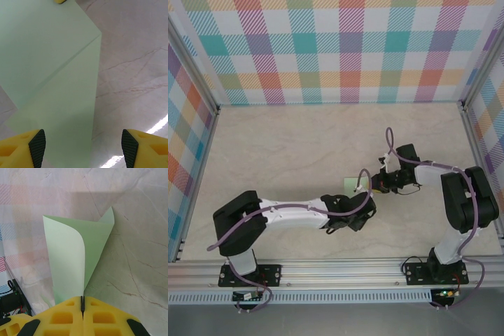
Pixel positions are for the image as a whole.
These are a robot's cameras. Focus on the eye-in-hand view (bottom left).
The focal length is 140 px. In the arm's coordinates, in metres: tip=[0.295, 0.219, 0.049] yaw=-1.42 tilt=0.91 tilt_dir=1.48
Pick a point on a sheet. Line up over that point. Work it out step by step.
Sheet: pixel (65, 259)
Going straight down, the gripper lands at: (121, 284)
Offset right in the picture ≈ -0.057 m
Offset up in the picture ≈ 0.014 m
Picture right, in the arm's axes = (cos(yaw), sin(yaw)) = (cos(-1.42), sin(-1.42)) = (0.150, -0.989)
Picture up, in the arm's axes = (-sin(yaw), cos(yaw)) = (0.989, 0.150)
Move = offset right × picture right + offset up × picture up = -0.057 × (0.150, -0.989) + 0.014 × (0.989, 0.150) = (0.005, 0.058) m
New position = tip + move = (0.295, 0.219) + (0.005, 0.058) = (0.300, 0.277) m
Length of the move = √(0.005² + 0.058²) = 0.058 m
Lined up already (within 0.02 m)? 0.058 ≥ 0.02, so no
